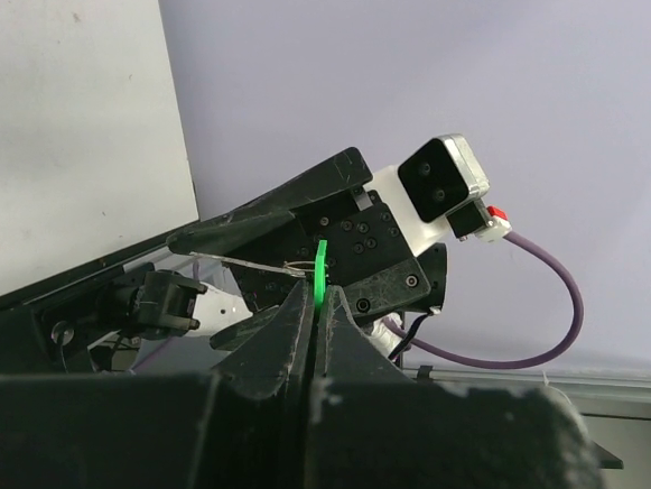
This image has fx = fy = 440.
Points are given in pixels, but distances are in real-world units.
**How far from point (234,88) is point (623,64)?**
0.608 meters

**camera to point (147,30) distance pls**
0.709 meters

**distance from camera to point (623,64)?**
0.597 meters

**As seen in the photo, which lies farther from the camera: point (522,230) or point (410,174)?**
point (522,230)

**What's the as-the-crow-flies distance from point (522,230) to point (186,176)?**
0.583 meters

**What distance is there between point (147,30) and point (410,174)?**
0.635 meters

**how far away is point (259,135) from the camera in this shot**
0.795 meters

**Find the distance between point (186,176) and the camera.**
0.796 meters

